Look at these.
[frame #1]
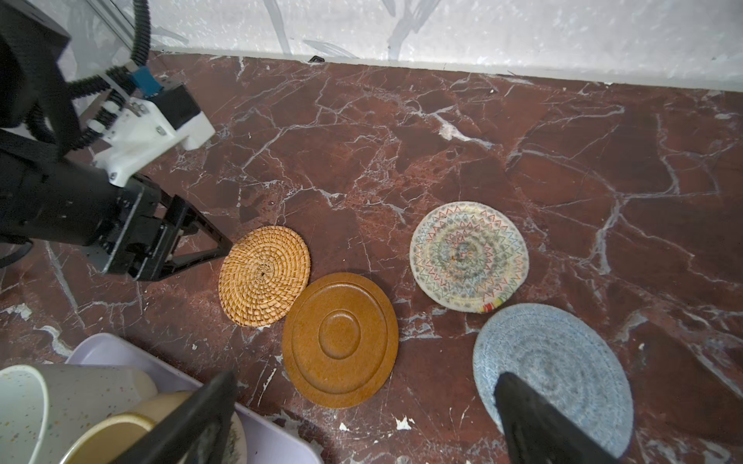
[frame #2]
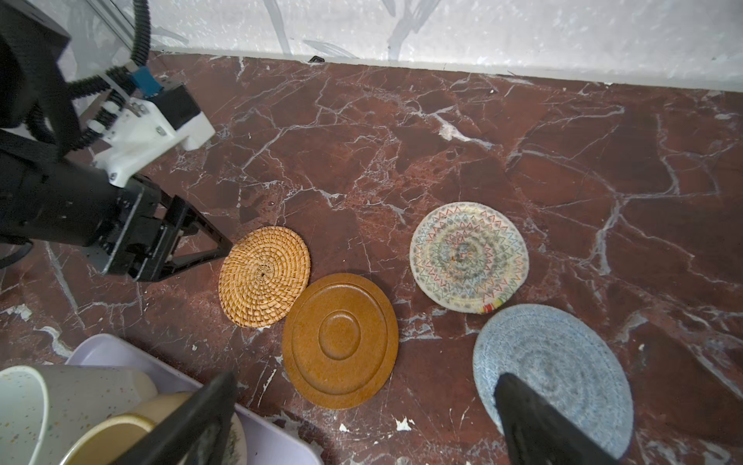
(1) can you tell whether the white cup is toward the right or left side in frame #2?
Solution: left
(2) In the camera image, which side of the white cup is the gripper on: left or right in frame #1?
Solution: right
